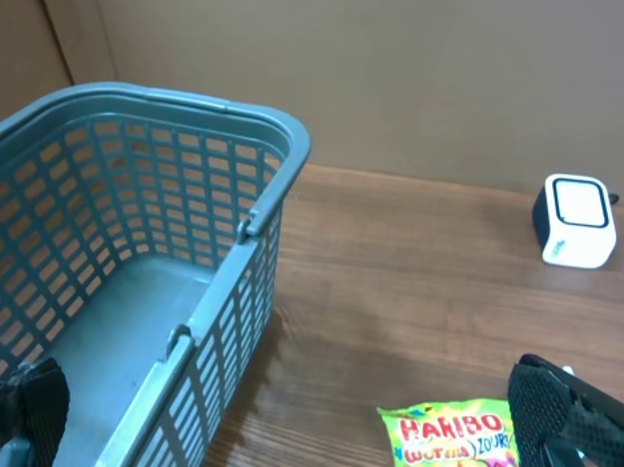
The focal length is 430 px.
**Question:** Please report the distance between the fingertips and the candy bag seen at (442, 433).
**Answer:** roughly 413 mm

